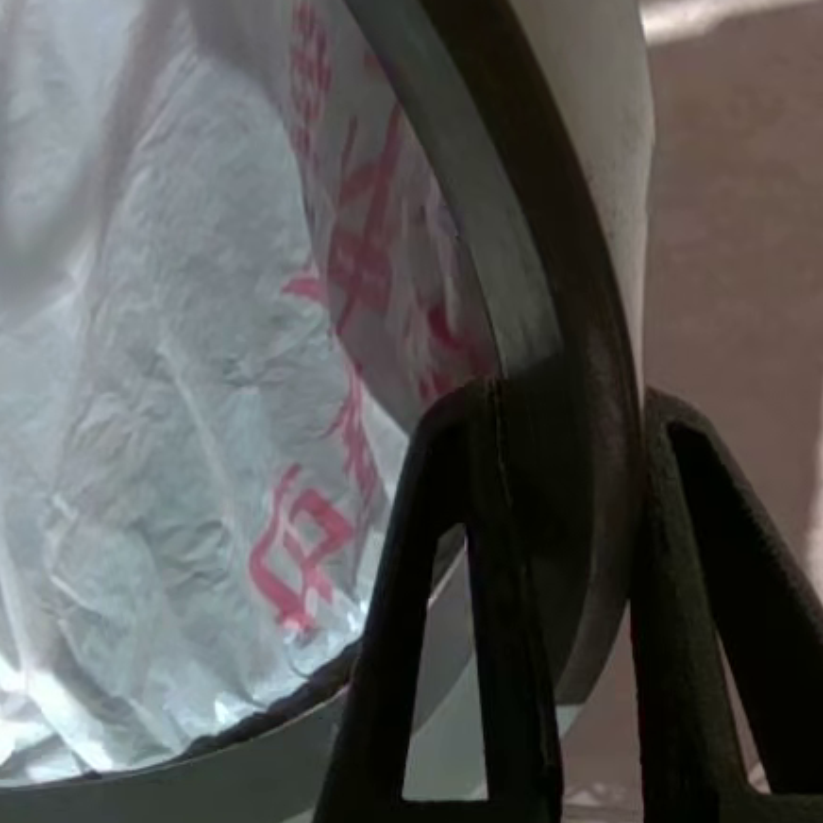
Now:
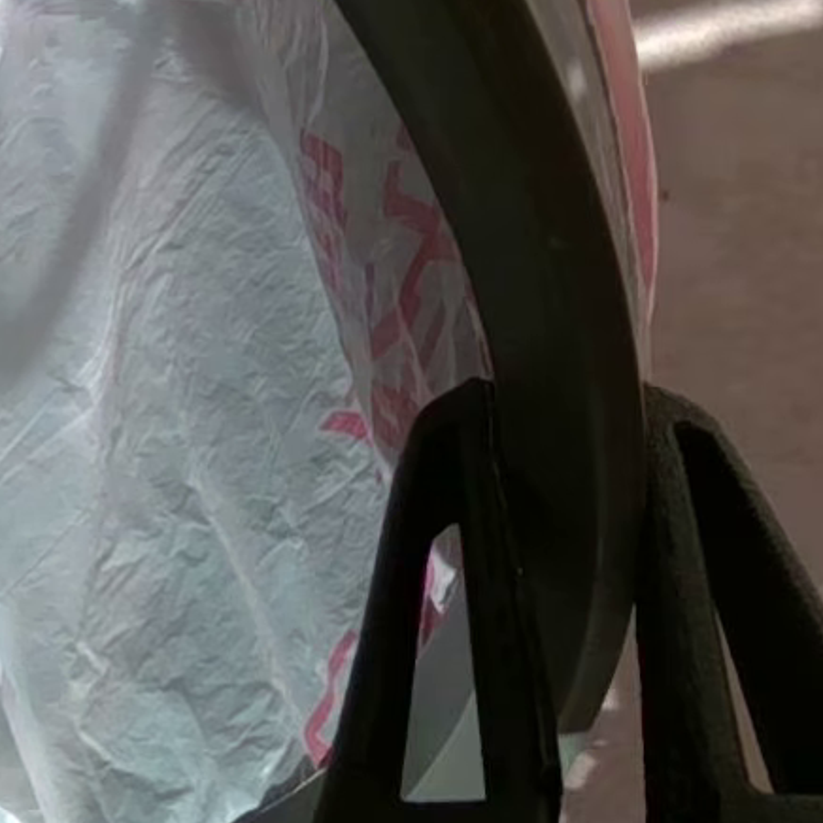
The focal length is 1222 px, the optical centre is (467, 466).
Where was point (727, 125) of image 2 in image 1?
[662, 65]
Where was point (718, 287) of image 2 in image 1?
[664, 224]
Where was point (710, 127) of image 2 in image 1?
[646, 67]
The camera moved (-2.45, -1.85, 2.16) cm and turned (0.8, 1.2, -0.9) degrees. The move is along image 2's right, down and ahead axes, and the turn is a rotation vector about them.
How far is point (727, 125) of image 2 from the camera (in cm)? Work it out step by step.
In image 1: (662, 65)
Lens distortion: small
Corrected for the turn = (662, 65) rotated by (-0.8, -1.2, 0.9) degrees = (641, 88)
Disparity in x = 641 − 727 = -86 px
Pixels from centre = 641 − 467 = 174 px
Depth = (focal length × move right − pixels from centre × move ahead) ÷ disparity = (1222 × (-2.45) − 174 × 2.16) ÷ (-86) = (-2993.9 − 375.84) ÷ (-86) = -3369.74 ÷ (-86) = 39.2 cm
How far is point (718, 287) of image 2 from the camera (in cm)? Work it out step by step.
In image 1: (664, 224)
Lens distortion: small
Corrected for the turn = (664, 224) rotated by (-0.8, -1.2, 0.9) degrees = (641, 245)
Disparity in x = 641 − 718 = -77 px
Pixels from centre = 641 − 467 = 174 px
Depth = (focal length × move right − pixels from centre × move ahead) ÷ disparity = (1222 × (-2.45) − 174 × 2.16) ÷ (-77) = (-2993.9 − 375.84) ÷ (-77) = -3369.74 ÷ (-77) = 43.8 cm
